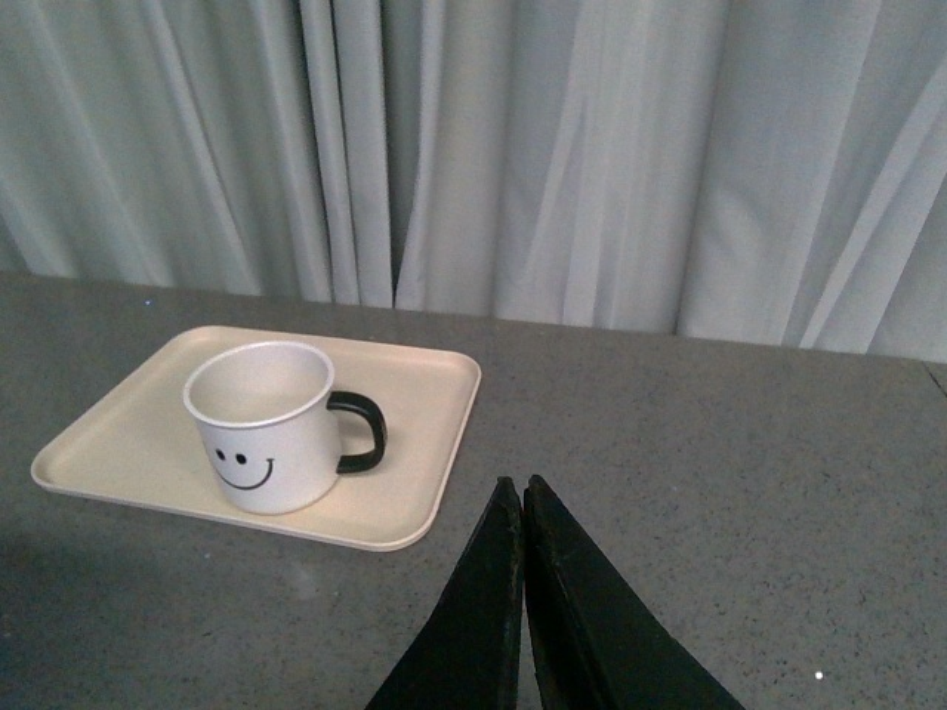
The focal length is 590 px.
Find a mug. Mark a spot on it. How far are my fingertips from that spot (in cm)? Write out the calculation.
Where the fingertips would meet: at (520, 494), depth ≈ 10.0 cm
Mug: at (264, 426), depth ≈ 34.2 cm
Forward = object depth − fingertip depth = 34.2 − 10.0 = 24.2 cm
Right of the fingertips ≈ -13.0 cm
Down from the fingertips ≈ 1.5 cm
Total distance = √(forward² + right² + down²) = √(24.2² + (-13.0)² + 1.5²) = 27.5 cm
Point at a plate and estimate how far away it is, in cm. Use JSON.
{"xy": [104, 445], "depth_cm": 46.2}
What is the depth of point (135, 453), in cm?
45.5
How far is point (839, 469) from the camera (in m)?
0.435
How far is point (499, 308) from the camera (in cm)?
62.0
